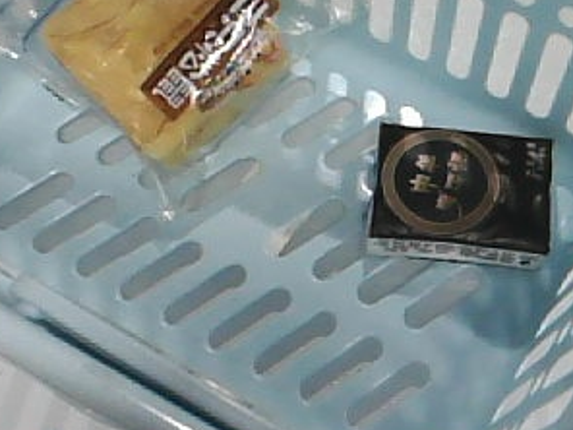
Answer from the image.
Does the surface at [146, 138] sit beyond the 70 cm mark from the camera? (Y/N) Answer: N.
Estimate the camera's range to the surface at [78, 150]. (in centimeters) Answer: Close to 43.4 cm.
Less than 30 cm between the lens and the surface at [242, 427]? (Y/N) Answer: Y.
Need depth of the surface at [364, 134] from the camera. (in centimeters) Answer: About 42.8 cm.
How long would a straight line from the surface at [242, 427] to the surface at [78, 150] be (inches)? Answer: roughly 10.2 in
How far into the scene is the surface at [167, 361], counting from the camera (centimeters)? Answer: Depth: 20.9 cm.
